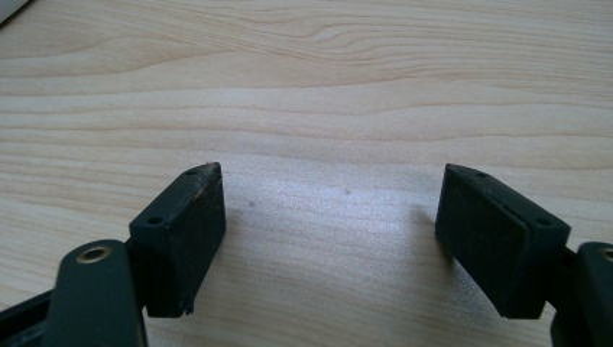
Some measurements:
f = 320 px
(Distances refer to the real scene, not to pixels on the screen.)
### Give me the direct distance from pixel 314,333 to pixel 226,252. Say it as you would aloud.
Thirty-seven millimetres.

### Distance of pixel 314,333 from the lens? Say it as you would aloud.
Ninety-one millimetres.

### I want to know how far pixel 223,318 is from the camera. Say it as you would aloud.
Ninety-two millimetres.

